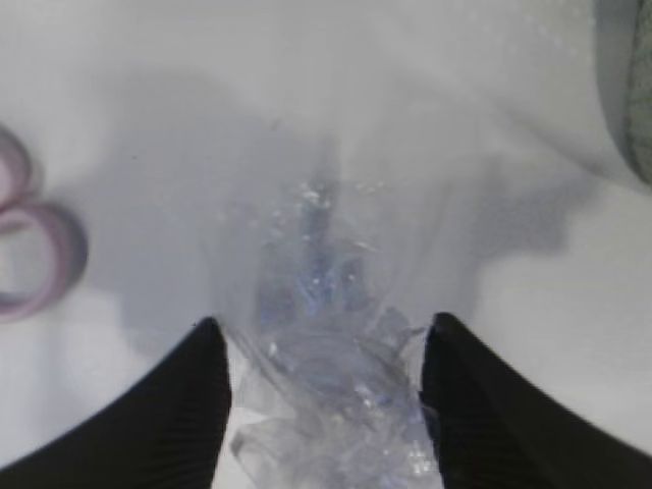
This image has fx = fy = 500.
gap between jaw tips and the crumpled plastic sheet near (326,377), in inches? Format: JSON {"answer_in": 0.6}
